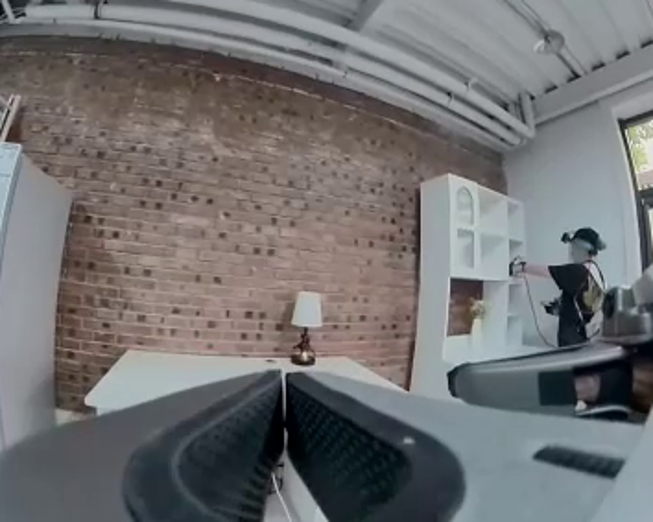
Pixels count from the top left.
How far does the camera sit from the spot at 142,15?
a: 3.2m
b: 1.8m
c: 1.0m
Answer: c
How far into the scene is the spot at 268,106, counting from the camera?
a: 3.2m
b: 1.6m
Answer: b
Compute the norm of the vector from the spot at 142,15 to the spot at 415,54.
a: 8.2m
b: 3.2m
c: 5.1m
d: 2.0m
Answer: d
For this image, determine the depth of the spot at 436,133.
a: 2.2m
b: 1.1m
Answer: a
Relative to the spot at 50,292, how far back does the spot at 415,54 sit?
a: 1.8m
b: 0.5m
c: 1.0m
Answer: c
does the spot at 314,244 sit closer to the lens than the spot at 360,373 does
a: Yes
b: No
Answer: b
